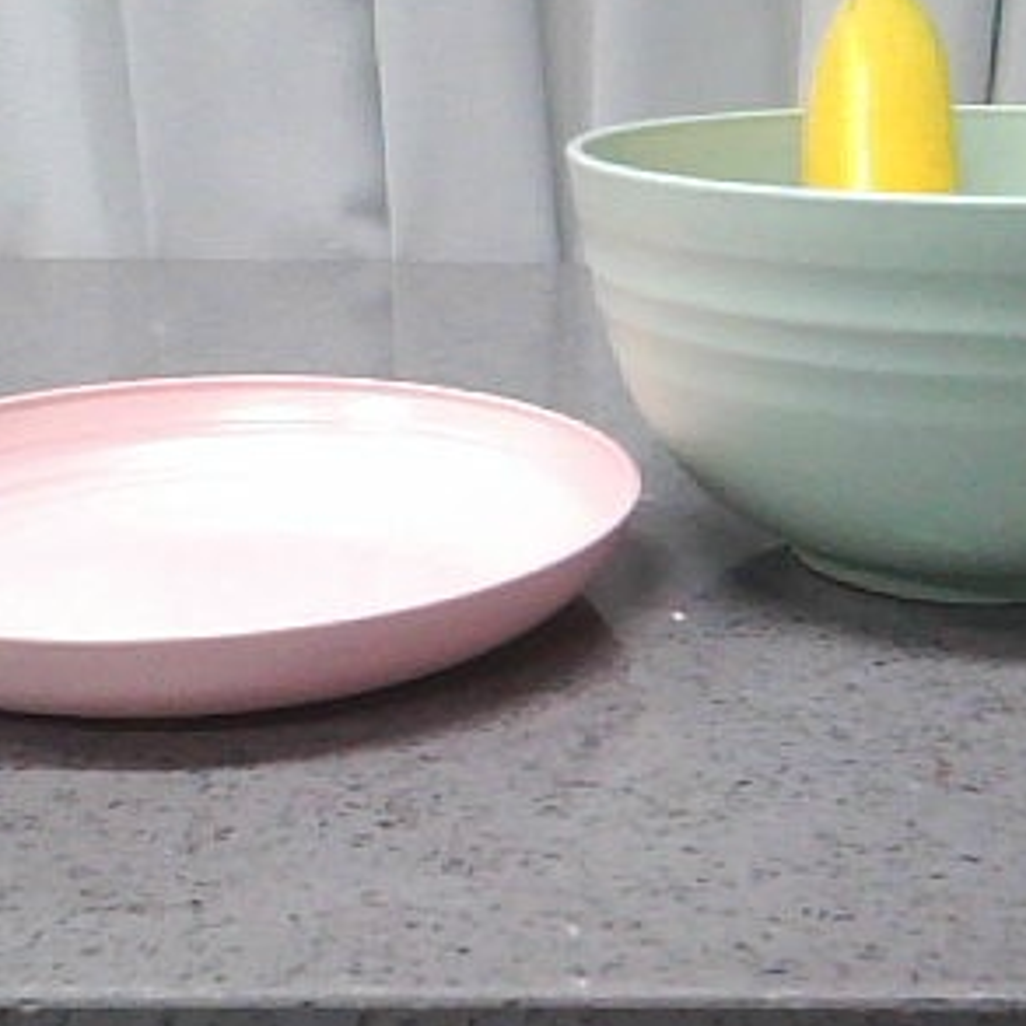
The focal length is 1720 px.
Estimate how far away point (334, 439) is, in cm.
48.0
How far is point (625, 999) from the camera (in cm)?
25.3
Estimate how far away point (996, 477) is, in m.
0.339
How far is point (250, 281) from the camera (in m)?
0.842
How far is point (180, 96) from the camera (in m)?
0.804
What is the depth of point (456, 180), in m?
0.819
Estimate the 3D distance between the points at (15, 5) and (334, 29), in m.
0.155
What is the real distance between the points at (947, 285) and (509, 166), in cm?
54.2
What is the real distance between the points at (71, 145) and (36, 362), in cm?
11.0
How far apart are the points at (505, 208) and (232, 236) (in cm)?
13.4
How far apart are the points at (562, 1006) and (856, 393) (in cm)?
14.7
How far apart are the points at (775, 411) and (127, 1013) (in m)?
0.178
